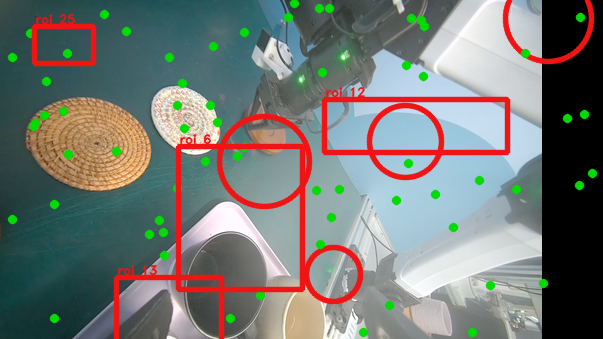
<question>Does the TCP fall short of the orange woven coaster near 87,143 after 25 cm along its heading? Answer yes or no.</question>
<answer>No.</answer>
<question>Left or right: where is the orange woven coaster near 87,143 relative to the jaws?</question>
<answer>Left.</answer>
